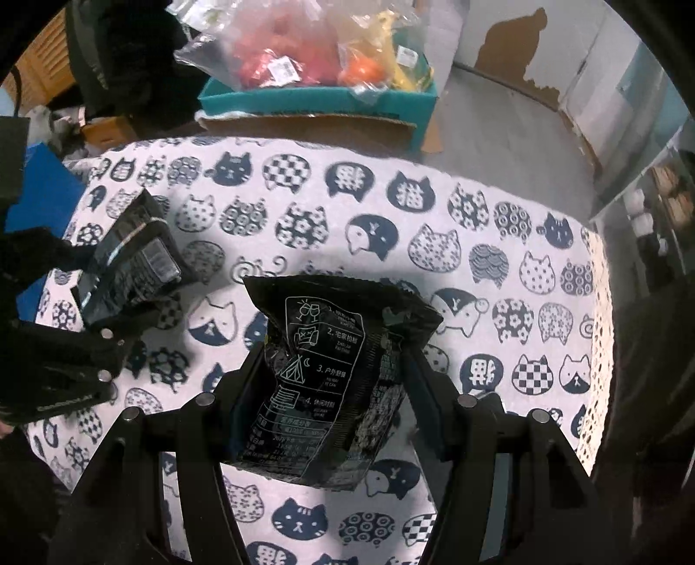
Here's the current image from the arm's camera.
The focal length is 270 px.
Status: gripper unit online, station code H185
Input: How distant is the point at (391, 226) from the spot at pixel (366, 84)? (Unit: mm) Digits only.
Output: 229
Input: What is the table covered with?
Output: It is covered with a white cloth printed with dark cat faces and a lacy edge.
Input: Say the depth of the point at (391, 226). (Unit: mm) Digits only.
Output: 201
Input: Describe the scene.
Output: A black gripper holds a dark package with white printing over a table covered in a cat-patterned cloth. Another dark package is at the left, by a second black device. Behind them, a teal box holds clear plastic bags with red, orange and yellow contents.
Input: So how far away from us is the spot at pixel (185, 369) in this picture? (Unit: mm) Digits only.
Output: 173
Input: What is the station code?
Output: H185
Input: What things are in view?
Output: Two dark packages, a patterned tablecloth, a teal box with plastic bags in it, and black gripper parts are in view.
